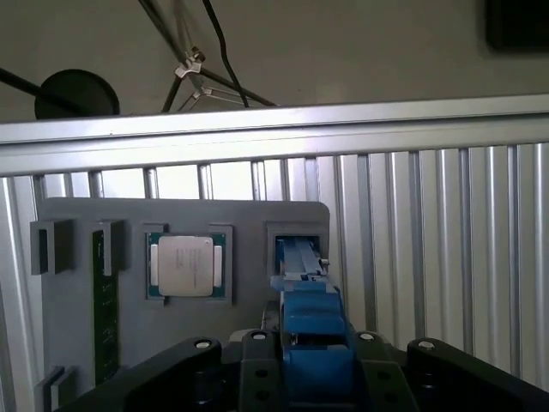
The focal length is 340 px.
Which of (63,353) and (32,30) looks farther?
(32,30)

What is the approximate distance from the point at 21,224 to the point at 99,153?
0.253ft

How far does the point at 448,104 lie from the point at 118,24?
1074mm

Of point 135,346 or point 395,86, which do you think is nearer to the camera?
point 135,346

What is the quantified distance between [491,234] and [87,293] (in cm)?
31.2

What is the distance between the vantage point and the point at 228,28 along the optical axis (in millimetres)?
1023

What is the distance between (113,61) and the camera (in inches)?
39.78

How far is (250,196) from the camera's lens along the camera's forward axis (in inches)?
9.83

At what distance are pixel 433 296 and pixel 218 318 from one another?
6.66 inches

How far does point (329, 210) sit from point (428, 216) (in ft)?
0.258

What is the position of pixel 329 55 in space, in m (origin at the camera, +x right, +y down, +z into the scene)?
(0.169, -0.480, 1.052)

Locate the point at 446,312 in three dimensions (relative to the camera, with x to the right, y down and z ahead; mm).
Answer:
(136, 83, 267)

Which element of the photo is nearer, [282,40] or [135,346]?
[135,346]

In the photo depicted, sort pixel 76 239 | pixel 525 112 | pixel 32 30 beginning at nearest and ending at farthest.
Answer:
pixel 76 239 → pixel 525 112 → pixel 32 30

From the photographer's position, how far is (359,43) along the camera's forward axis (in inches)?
41.63

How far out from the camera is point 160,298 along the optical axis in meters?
0.235

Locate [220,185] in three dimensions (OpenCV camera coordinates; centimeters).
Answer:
(-4.1, -1.6, 24.9)

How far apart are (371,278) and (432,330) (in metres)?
0.067

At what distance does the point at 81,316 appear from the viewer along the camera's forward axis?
24.1cm

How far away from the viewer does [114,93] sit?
1.018 m

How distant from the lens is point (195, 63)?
68.9 centimetres

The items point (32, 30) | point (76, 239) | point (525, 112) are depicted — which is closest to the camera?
point (76, 239)

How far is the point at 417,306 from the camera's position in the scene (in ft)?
0.869
